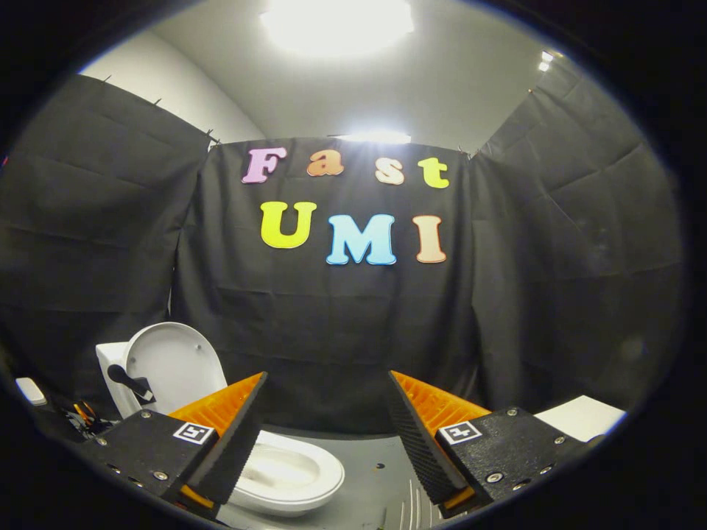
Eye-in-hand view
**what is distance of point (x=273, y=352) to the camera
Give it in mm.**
1110mm

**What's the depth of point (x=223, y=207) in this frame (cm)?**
128.0cm

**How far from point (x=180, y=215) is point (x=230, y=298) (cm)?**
71.9cm

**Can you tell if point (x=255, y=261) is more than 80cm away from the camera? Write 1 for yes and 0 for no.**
1

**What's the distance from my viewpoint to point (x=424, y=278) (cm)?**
123.7cm

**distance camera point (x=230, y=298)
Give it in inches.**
45.3in

